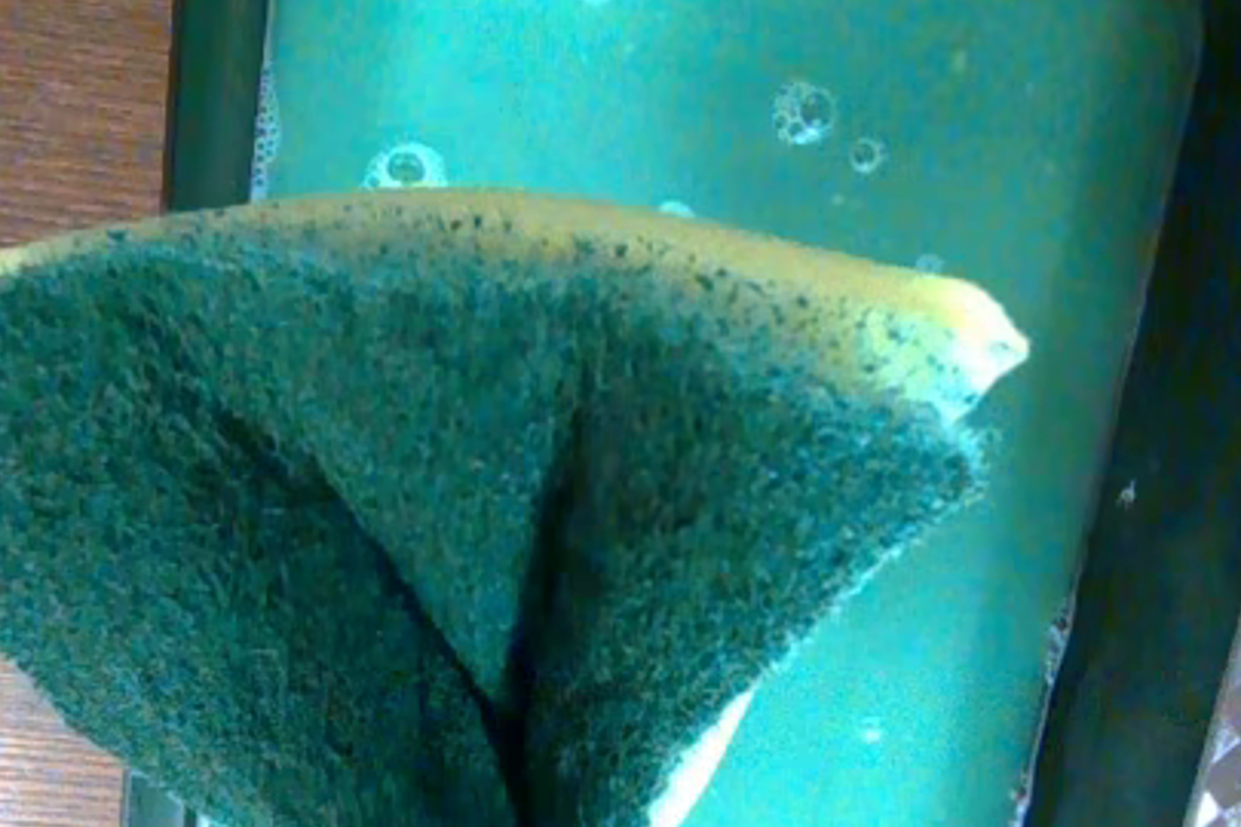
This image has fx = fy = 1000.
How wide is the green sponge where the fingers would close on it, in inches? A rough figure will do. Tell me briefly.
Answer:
Probably around 2 inches.
